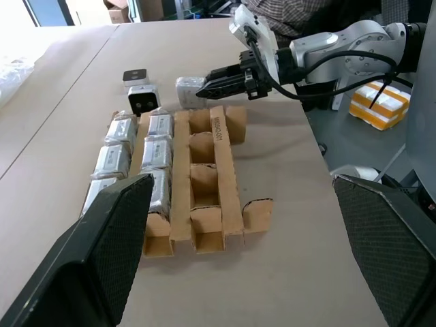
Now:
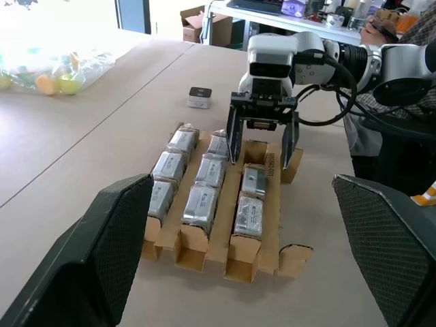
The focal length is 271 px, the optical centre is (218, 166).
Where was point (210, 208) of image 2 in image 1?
[163, 190]
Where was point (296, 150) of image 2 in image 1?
[239, 108]
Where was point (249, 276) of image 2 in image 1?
[221, 244]
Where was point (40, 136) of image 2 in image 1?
out of view
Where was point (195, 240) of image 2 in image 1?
[155, 227]
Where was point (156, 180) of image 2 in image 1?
[101, 179]
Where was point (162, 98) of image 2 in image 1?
[96, 91]
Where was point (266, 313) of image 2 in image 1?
[243, 274]
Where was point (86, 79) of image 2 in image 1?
[3, 92]
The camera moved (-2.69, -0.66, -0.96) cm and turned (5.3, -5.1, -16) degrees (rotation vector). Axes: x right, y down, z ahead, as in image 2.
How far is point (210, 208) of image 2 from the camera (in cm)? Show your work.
Match in image 1: (163, 190)
Lens distortion: small
With the camera's turn undone = (163, 190) rotated by (-5.3, 5.1, 16) degrees = (179, 202)
Parallax in x = 179 − 210 = -31 px
Pixels from centre = 179 − 218 = -39 px
Depth = (focal length × move right − pixels from centre × move ahead) / parallax = (271 × (-2.69) − (-39) × (-0.96)) / (-31) = (-728.99 − 37.44) / (-31) = -766.43 / (-31) = 24.7 cm
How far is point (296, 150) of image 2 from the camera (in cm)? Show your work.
Match in image 1: (239, 108)
Lens distortion: small
With the camera's turn undone = (239, 108) rotated by (-5.3, 5.1, 16) degrees = (275, 144)
Parallax in x = 275 − 296 = -21 px
Pixels from centre = 275 − 218 = 57 px
Depth = (focal length × move right − pixels from centre × move ahead) / parallax = (271 × (-2.69) − 57 × (-0.96)) / (-21) = (-728.99 − (-54.72)) / (-21) = -674.27 / (-21) = 32.1 cm
